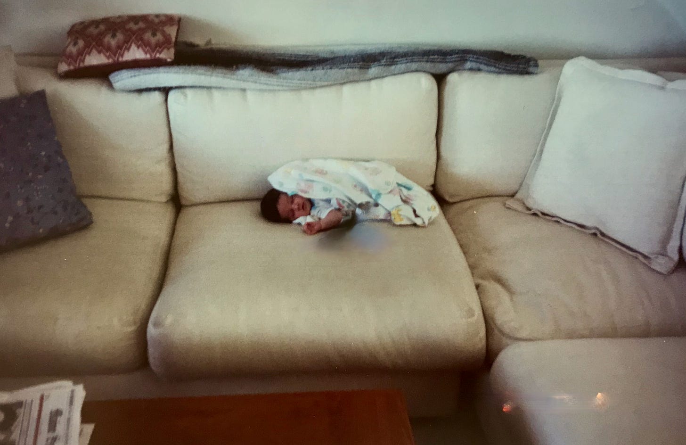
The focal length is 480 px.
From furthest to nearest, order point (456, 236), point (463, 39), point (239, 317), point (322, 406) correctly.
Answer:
point (463, 39), point (456, 236), point (239, 317), point (322, 406)

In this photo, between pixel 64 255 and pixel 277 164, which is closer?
pixel 64 255

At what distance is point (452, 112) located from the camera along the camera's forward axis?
5.26 feet

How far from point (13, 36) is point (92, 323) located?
1173mm

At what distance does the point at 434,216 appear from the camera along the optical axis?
4.91 ft

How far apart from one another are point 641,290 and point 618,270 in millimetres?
76

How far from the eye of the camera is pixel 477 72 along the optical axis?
5.28ft

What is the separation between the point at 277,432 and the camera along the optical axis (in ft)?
2.86

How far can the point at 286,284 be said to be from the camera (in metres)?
1.23

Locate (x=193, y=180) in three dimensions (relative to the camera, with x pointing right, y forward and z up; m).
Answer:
(-0.49, 1.58, 0.14)

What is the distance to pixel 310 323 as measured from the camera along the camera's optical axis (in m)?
1.16

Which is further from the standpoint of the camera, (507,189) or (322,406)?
(507,189)

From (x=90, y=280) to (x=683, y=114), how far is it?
5.30 feet

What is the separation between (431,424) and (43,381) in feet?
3.46

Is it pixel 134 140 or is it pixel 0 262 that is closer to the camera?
pixel 0 262

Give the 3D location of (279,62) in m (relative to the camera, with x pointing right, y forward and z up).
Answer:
(-0.22, 1.66, 0.55)

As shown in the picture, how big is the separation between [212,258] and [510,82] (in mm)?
1105

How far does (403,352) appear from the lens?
118 centimetres

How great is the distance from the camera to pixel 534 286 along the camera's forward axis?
126 centimetres

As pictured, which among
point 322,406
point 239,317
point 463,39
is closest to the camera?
point 322,406

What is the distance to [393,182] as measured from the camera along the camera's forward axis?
1.50 m

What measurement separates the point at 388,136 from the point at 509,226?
1.55ft

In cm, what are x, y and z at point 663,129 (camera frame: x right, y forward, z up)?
(87, 130, 25)
